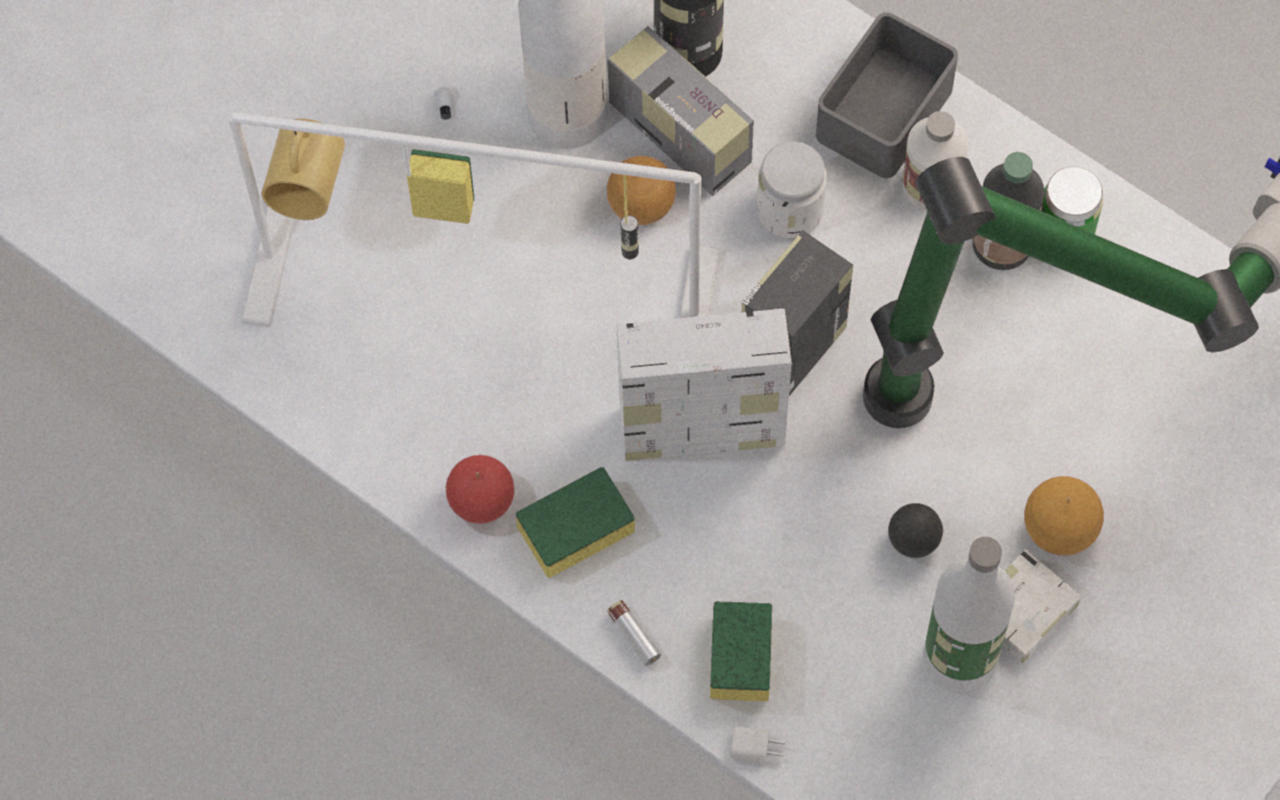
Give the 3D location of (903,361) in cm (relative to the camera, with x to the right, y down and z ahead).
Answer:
(26.4, -3.9, 320.0)

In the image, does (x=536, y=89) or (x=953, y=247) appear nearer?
(x=953, y=247)

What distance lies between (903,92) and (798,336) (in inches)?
15.81

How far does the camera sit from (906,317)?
3.15 m

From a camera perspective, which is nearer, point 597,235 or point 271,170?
point 271,170

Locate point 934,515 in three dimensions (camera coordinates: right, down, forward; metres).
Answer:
(0.301, 0.118, 3.261)

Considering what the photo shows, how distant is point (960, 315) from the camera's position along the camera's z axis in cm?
340.5

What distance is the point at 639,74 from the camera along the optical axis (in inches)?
134.58

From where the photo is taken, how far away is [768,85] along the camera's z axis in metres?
3.52

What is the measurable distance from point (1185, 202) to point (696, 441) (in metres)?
1.36

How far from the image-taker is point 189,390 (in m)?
4.33

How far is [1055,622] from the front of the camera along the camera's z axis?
3.23m

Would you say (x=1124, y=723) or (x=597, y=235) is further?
(x=597, y=235)

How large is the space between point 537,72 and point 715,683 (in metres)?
0.67

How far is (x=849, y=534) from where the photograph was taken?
3306 mm

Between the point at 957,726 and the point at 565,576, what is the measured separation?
1.407 ft

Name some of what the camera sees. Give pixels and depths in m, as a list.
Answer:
- battery (629, 238): 3.241 m
- box (1036, 605): 3.243 m

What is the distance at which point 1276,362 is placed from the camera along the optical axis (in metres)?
3.38
